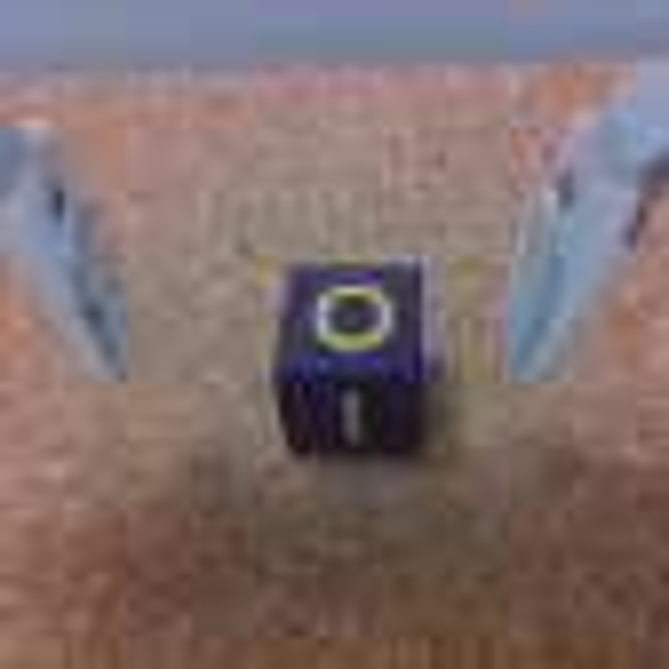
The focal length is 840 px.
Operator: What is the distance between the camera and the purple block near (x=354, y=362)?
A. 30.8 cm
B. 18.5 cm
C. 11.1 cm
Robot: B
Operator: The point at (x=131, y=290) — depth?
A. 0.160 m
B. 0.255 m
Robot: B
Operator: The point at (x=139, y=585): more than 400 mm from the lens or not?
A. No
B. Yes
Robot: A
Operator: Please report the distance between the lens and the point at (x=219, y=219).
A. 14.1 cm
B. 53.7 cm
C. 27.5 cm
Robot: C
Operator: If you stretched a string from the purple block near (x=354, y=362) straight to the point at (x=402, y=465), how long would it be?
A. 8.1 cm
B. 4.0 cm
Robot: B
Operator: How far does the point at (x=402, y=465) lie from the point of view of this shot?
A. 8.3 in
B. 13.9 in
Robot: A
